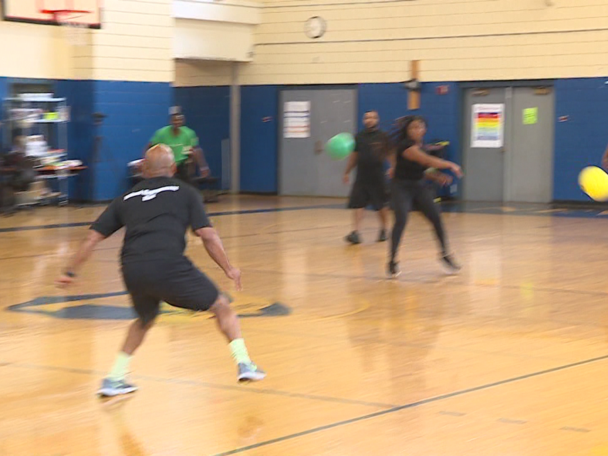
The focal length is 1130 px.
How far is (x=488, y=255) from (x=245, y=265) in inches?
128

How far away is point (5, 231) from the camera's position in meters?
17.6

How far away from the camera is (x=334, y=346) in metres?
8.39

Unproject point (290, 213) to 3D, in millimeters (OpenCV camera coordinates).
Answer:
(-265, -272, 21611)

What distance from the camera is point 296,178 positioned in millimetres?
27361

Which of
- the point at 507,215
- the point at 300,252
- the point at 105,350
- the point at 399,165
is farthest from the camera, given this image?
the point at 507,215

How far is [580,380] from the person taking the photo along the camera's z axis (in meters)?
7.16

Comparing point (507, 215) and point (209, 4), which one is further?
point (209, 4)

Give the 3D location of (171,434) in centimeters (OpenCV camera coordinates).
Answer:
(-69, 108, 594)

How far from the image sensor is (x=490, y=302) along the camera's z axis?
1062 cm

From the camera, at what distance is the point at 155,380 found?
725 centimetres

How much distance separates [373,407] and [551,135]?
1828 cm

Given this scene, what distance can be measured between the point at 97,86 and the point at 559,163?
32.0ft

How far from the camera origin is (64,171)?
2220 cm

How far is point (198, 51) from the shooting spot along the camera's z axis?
2576 cm

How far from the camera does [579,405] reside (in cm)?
647

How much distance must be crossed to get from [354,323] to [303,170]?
58.8ft

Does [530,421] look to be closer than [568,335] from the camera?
Yes

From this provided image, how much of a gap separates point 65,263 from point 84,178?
10177 millimetres

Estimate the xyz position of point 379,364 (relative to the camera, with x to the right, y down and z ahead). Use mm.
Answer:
(518, 939, 7742)

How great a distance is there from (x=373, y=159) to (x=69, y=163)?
8874 mm

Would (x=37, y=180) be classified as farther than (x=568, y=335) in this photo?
Yes

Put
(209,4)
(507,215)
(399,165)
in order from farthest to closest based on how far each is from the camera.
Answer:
(209,4) > (507,215) > (399,165)
